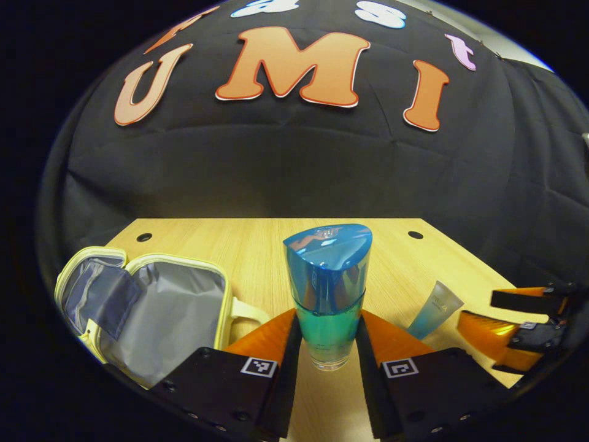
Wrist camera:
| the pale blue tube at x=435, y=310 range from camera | 17 centimeters |
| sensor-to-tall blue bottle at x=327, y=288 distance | 8 centimeters |
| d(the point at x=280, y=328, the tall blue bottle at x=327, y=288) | 6 centimeters |
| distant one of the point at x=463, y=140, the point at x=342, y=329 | the point at x=463, y=140 |
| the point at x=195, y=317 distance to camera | 26 centimeters |
